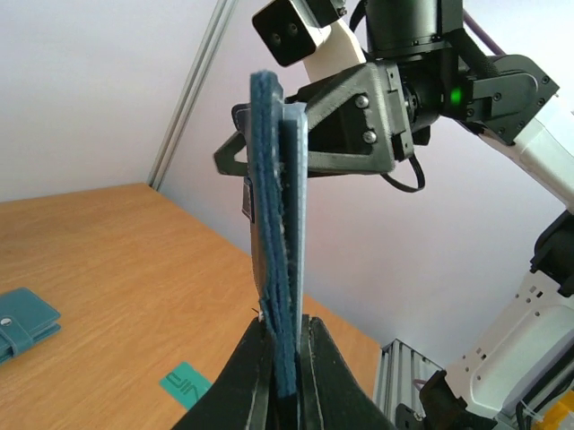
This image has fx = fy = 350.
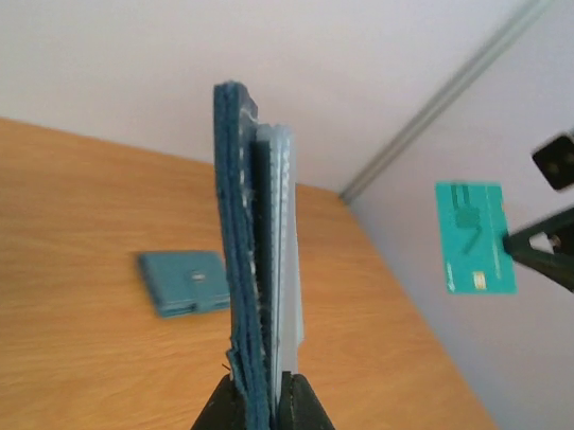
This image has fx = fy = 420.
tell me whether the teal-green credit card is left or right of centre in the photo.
Right

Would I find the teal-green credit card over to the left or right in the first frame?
Left

